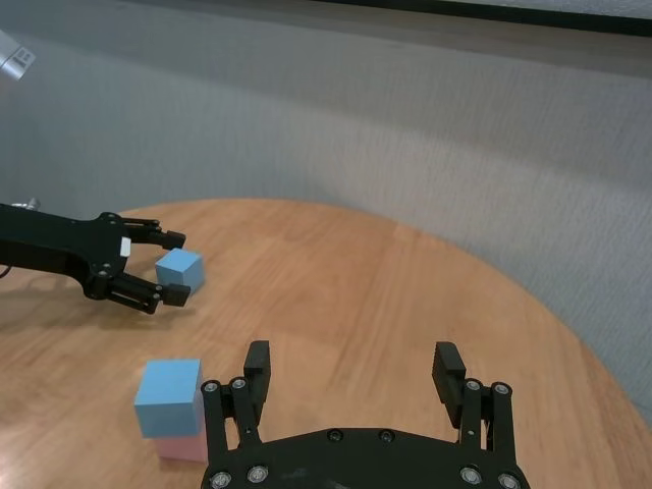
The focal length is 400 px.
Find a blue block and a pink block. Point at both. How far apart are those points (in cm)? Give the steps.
Blue block: at (168, 402), depth ≈ 20.7 cm
Pink block: at (177, 447), depth ≈ 23.4 cm
Offset in the image plane ≈ 3.7 cm
Depth offset = 23.4 - 20.7 = 2.7 cm
Distance = √(offset in the image plane² + depth offset²) = √(3.7² + 2.7²) = 4.6 cm
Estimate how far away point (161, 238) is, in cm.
38.3
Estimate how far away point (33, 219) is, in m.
0.308
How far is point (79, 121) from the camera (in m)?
0.854
